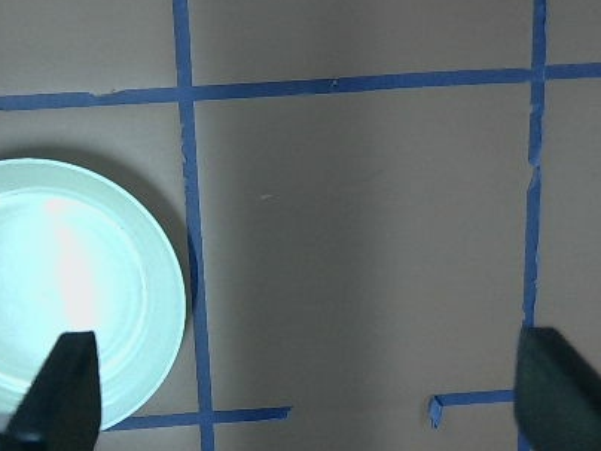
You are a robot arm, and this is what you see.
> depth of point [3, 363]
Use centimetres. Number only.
48.7
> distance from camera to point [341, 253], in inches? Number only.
19.7
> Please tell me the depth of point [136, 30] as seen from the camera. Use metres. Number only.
0.446
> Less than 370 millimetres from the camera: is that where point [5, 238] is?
No.
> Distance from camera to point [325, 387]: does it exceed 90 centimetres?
No.
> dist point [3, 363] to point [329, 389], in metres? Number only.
0.235
